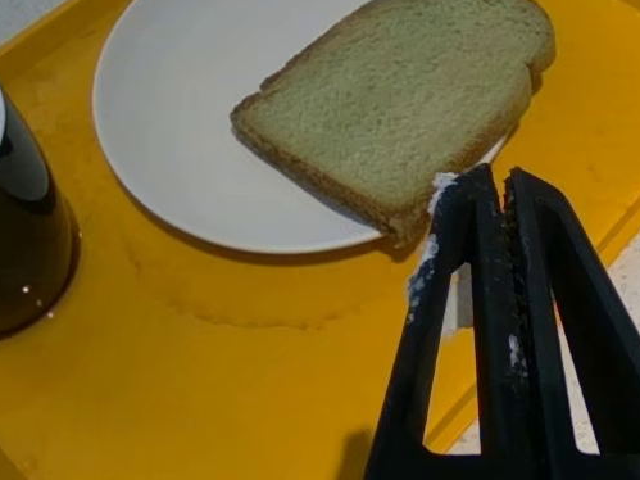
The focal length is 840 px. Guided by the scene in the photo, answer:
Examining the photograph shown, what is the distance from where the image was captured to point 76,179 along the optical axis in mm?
410

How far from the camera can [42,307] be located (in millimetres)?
370

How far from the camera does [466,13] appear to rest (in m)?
0.39

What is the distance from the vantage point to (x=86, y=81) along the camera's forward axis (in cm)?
44.3

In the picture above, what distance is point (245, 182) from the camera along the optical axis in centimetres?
38.2

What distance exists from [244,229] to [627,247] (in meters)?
0.17

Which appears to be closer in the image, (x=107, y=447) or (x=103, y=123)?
(x=107, y=447)

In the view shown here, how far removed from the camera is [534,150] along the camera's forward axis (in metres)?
0.38

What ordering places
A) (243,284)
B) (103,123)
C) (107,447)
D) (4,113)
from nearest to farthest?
(4,113)
(107,447)
(243,284)
(103,123)

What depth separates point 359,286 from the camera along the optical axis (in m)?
0.36

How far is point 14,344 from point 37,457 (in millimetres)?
53

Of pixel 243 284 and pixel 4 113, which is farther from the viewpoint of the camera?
pixel 243 284

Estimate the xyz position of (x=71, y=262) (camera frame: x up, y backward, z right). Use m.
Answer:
(-0.010, -0.379, -0.107)

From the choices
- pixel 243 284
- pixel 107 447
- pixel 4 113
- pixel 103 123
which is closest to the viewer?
pixel 4 113

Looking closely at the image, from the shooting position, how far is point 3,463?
0.34 m

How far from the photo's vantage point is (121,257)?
0.38 m

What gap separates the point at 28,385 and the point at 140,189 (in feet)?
0.31

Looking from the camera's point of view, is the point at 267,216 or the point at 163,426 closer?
the point at 163,426

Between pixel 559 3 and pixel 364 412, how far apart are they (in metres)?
0.25

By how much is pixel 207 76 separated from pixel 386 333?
15.9 centimetres

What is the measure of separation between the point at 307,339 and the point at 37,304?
11.5cm

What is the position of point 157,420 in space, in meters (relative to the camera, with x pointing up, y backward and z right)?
(-0.072, -0.342, -0.064)

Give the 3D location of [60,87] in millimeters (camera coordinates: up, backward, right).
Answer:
(78, -442, -131)
